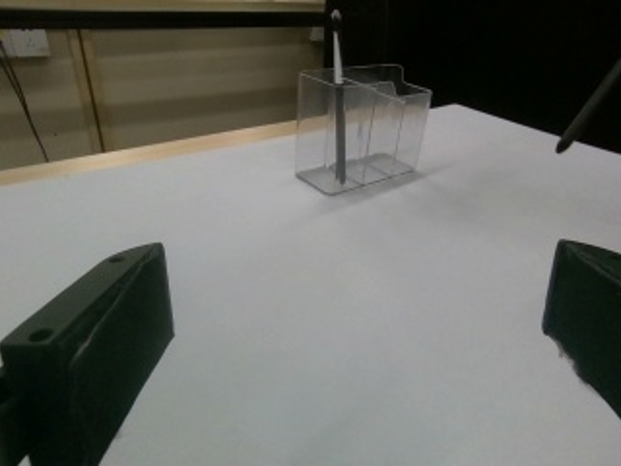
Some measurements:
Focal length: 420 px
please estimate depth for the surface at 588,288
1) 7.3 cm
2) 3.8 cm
1)
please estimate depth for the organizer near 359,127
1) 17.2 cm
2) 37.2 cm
2)
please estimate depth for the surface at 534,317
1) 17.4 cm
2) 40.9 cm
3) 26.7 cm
3)
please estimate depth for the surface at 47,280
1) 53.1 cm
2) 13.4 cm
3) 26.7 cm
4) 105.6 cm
3)
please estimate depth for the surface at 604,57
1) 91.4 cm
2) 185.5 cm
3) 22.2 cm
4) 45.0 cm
1)
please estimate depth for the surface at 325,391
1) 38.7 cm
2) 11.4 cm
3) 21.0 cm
3)
